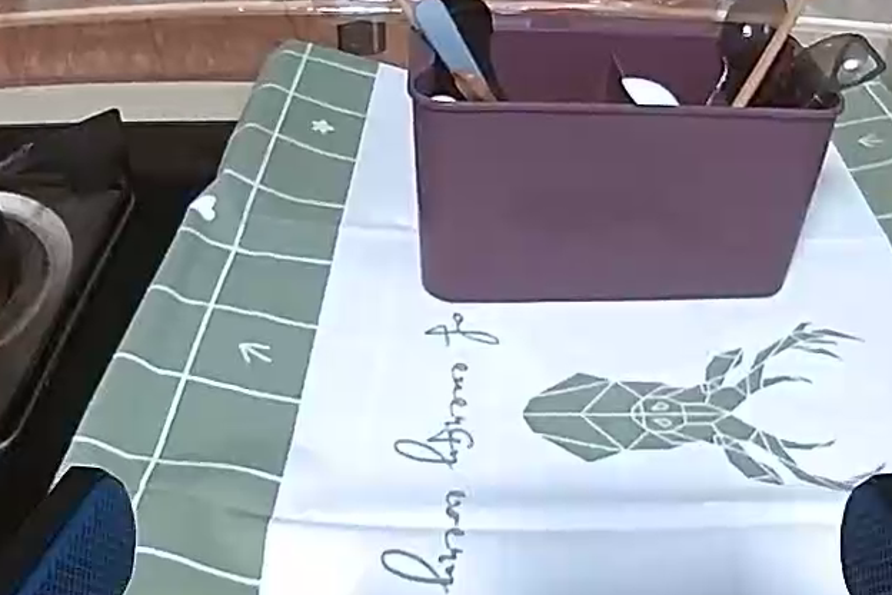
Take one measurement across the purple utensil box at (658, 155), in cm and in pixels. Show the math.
Actual size ~ 18.2 cm
Opposite edges: (415, 159), (825, 153)
Size in the image = sqrt((825 - 415)**2 + (159 - 153)**2) = 410 px
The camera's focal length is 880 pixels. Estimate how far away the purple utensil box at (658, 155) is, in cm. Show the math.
Distance from the camera = focal length * actual size / size in the image = 880 * 18.2 / 410 = 39.1 cm
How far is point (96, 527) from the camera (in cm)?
9.3
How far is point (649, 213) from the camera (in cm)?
39.0
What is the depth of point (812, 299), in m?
0.419
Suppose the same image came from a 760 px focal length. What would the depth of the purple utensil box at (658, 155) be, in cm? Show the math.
Distance from the camera = focal length * actual size / size in the image = 760 * 18.2 / 410 = 33.7 cm
